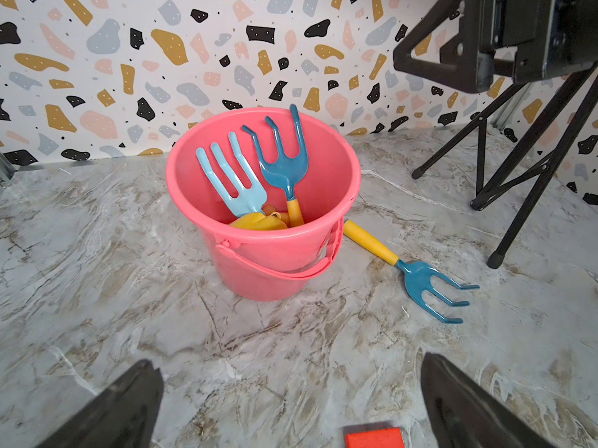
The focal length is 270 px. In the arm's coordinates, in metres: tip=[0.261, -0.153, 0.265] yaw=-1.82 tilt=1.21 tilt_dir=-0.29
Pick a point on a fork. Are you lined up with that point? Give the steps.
Fork: at (284, 173)
Spot straight below the gripper: (267, 442)
Gap right in the image ≈ 0.004 m
Gap up in the image ≈ 0.270 m
Image right, in the arm's axes = (cos(yaw), sin(yaw)) = (cos(-1.82), sin(-1.82)) = (-0.247, -0.969)
Image up, in the arm's axes = (-sin(yaw), cos(yaw)) = (0.969, -0.247)
Move = gap right × image right + gap up × image up = 0.004 × (-0.247, -0.969) + 0.270 × (0.969, -0.247) = (0.261, -0.071) m
Target = tip + move = (0.261, -0.153) + (0.261, -0.071) = (0.522, -0.224) m
Distance to move = √(0.261² + (-0.071)²) = 0.270 m
Lined up (within 0.02 m)? 0.270 ≥ 0.02, so no
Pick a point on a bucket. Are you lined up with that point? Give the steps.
Bucket: at (265, 262)
Spot straight below the gripper: (267, 442)
Gap right in the image ≈ -0.013 m
Gap up in the image ≈ 0.125 m
Image right, in the arm's axes = (cos(yaw), sin(yaw)) = (cos(-1.82), sin(-1.82)) = (-0.247, -0.969)
Image up, in the arm's axes = (-sin(yaw), cos(yaw)) = (0.969, -0.247)
Move = gap right × image right + gap up × image up = -0.013 × (-0.247, -0.969) + 0.125 × (0.969, -0.247) = (0.124, -0.018) m
Target = tip + move = (0.261, -0.153) + (0.124, -0.018) = (0.385, -0.171) m
Distance to move = √(0.124² + (-0.018)²) = 0.125 m
Lined up (within 0.02 m)? 0.125 ≥ 0.02, so no
